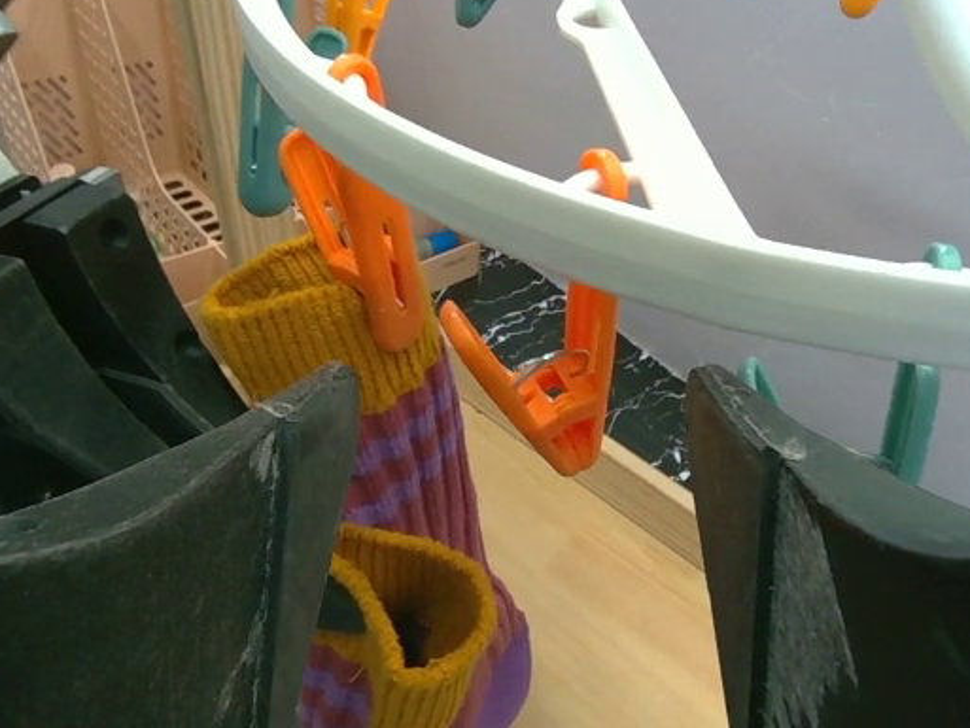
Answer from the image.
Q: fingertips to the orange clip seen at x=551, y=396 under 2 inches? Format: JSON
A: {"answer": true}
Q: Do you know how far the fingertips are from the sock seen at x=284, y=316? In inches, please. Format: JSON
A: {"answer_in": 2.9}
